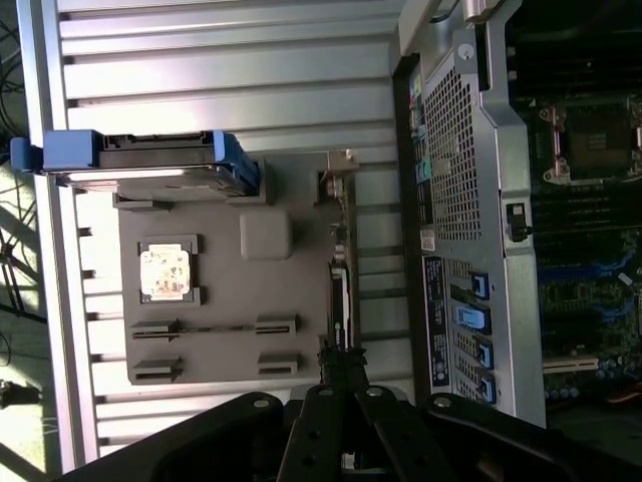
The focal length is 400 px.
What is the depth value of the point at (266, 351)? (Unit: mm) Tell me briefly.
The range from the camera to the point at (266, 351) is 365 millimetres.

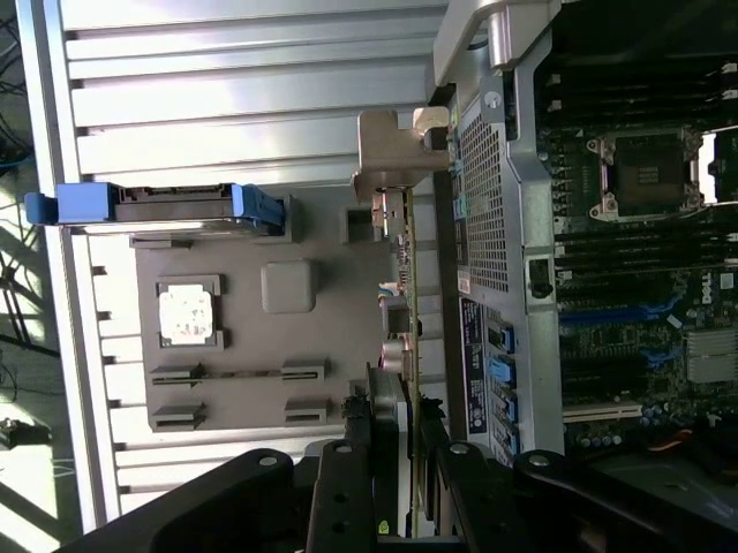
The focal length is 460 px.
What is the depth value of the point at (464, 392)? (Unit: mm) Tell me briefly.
The range from the camera to the point at (464, 392) is 393 millimetres.

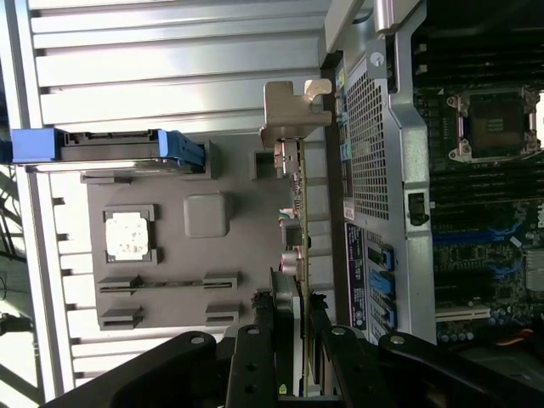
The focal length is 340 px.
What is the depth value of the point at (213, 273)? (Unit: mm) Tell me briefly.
The range from the camera to the point at (213, 273) is 366 millimetres.

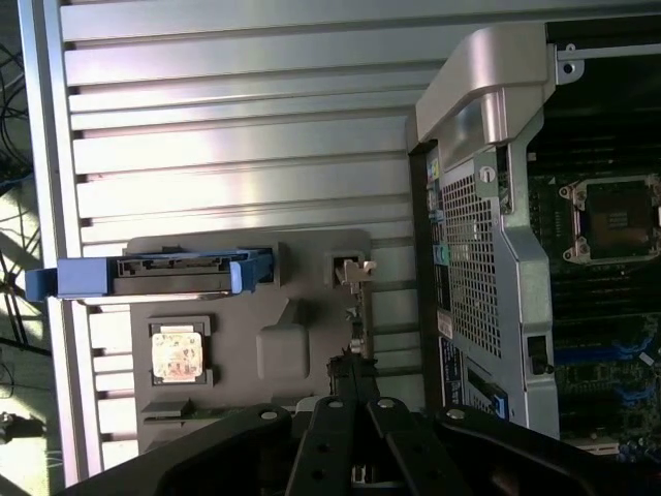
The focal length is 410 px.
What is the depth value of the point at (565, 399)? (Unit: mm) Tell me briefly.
The range from the camera to the point at (565, 399) is 359 millimetres.

